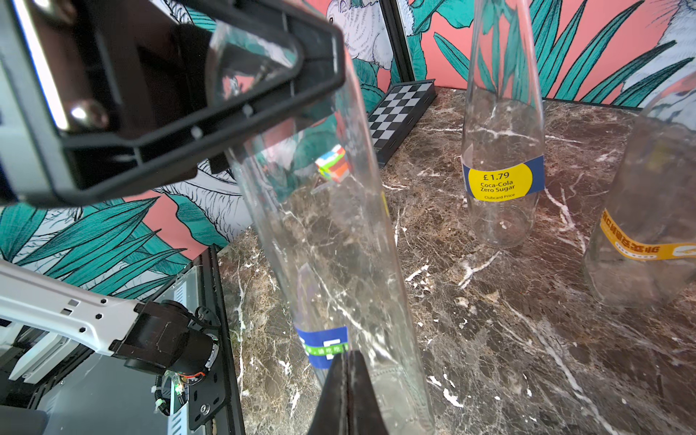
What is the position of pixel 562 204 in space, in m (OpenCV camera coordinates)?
(0.291, -0.024, 0.325)

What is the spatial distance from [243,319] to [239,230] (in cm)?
30.5

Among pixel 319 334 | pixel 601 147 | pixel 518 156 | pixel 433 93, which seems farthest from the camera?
pixel 433 93

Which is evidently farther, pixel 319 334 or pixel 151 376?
pixel 151 376

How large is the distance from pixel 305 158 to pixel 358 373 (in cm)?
6.9

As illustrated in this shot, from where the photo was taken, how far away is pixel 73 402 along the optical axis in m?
0.537

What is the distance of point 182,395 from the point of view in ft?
1.367

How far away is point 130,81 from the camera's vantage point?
0.064 metres

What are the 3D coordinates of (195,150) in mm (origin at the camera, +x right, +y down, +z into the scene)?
(-42, -19, 68)

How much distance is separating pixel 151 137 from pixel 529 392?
0.335 metres

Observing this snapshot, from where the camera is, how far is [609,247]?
0.206 meters

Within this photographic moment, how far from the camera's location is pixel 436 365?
282mm

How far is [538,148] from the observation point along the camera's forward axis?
22.3 centimetres

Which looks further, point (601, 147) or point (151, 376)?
point (151, 376)

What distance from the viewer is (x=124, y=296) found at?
0.624 m

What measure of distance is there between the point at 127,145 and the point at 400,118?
56.7cm

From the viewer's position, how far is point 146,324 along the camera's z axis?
1.102 ft
